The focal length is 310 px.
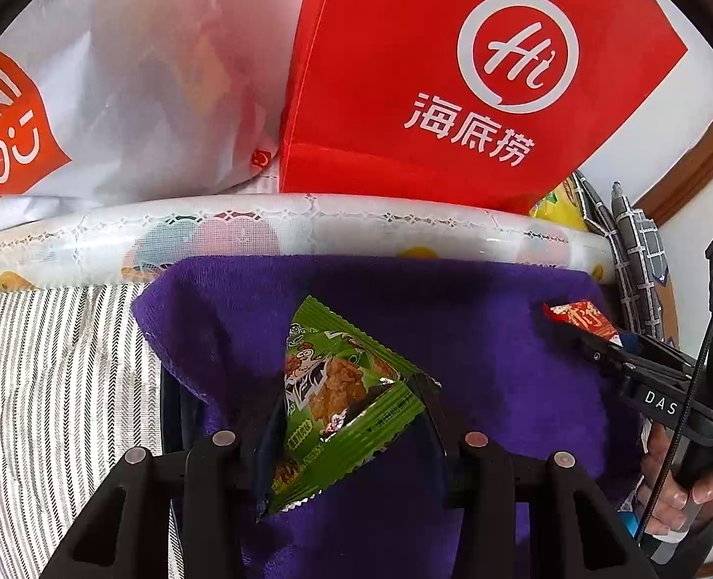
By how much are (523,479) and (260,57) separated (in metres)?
0.283

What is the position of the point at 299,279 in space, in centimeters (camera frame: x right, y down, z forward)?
(-2.7, -0.5, 14.3)

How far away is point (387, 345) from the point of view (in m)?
0.164

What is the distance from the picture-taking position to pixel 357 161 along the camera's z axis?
18.2cm

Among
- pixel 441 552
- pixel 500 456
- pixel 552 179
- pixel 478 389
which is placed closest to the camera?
pixel 500 456

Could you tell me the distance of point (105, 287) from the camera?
13.5 centimetres

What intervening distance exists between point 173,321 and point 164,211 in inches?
2.11

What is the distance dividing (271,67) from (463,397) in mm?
273

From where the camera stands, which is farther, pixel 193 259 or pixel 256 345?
pixel 256 345

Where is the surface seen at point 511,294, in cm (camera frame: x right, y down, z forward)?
(11.1, 0.2, 20.0)

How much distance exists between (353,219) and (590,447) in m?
0.255

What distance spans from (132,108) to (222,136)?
0.222 feet

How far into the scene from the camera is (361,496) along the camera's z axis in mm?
122

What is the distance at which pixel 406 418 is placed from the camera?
3.35 inches

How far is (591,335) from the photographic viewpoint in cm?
15.0

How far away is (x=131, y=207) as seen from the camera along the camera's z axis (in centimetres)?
11.7

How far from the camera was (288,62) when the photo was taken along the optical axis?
7.48 inches

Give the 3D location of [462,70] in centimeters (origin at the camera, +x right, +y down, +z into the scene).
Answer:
(5.7, -12.0, 12.8)

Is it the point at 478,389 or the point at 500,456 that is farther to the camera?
the point at 478,389

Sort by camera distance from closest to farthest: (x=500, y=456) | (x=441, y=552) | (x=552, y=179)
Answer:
1. (x=500, y=456)
2. (x=441, y=552)
3. (x=552, y=179)

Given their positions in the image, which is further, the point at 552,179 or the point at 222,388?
the point at 552,179

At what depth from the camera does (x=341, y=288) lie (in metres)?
0.155

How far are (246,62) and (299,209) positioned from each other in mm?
124
